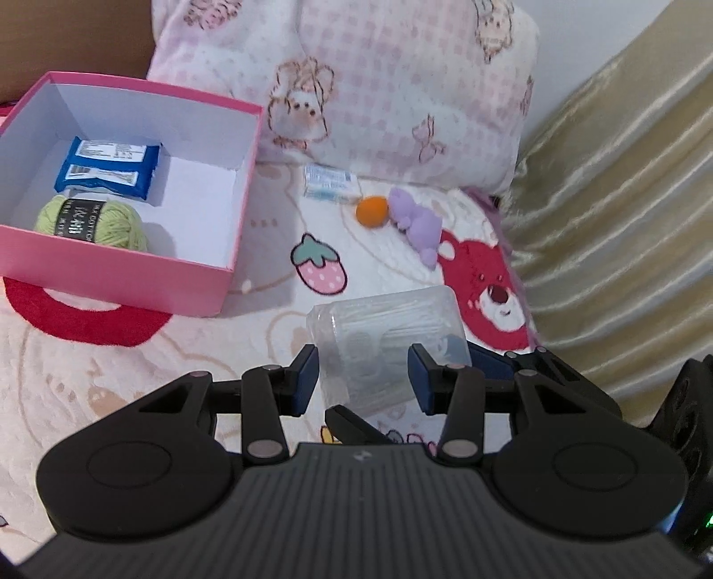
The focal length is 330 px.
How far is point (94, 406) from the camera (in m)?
0.199
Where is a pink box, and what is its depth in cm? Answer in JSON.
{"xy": [191, 212], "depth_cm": 33.7}
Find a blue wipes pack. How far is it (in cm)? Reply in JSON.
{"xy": [95, 165], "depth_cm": 26.7}
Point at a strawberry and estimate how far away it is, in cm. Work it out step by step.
Location: (317, 264)
Opposite edges: (294, 247), (345, 286)
Apparent size = √((345 − 294)² + (286 − 247)²) = 64 px
Actual size ≈ 7.6 cm
Depth = focal length × actual size ÷ apparent size = 330 × 7.6 ÷ 64 = 39.2 cm
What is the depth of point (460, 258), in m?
0.513
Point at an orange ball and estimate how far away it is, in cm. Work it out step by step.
Location: (372, 209)
Opposite edges: (355, 212), (388, 212)
Apparent size = 388 − 355 = 33 px
Actual size ≈ 4.4 cm
Depth = focal length × actual size ÷ apparent size = 330 × 4.4 ÷ 33 = 44.0 cm
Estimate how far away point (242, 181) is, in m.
0.306
